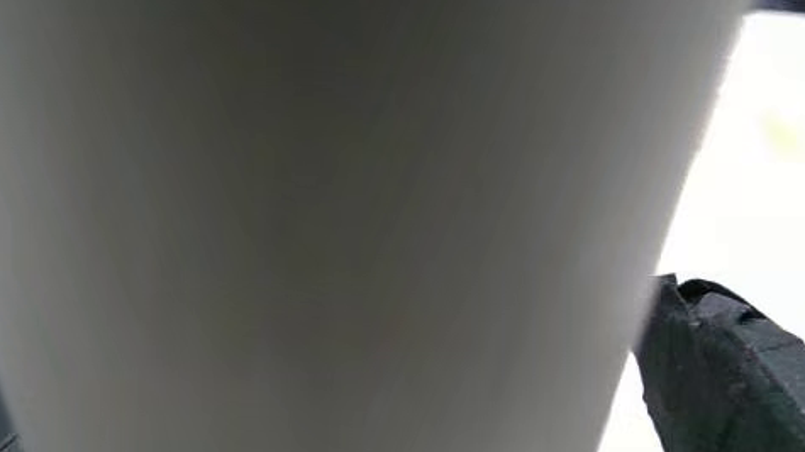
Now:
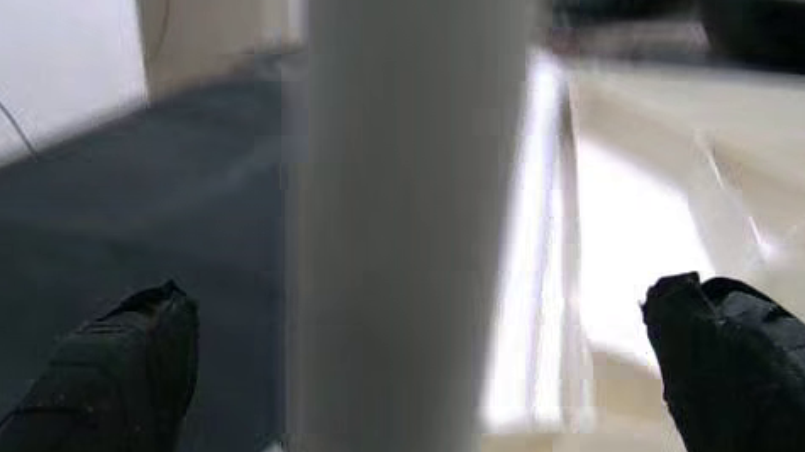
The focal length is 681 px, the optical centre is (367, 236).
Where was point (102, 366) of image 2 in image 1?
on the gripper
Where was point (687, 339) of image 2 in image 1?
on the gripper
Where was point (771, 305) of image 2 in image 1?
on the gripper
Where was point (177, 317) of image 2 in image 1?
on the gripper
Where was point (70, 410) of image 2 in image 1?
on the gripper
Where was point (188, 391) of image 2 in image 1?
on the gripper
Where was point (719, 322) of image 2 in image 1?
on the gripper
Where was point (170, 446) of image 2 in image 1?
on the gripper
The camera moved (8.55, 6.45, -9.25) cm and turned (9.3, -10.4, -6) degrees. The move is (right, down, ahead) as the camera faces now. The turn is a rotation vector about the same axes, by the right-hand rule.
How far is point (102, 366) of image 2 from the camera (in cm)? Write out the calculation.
Match in image 1: it moves with the camera, so can't triangulate
Depth ≈ 7.6 cm
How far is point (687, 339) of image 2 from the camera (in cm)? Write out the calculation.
Match in image 1: it moves with the camera, so can't triangulate
Depth ≈ 8.9 cm
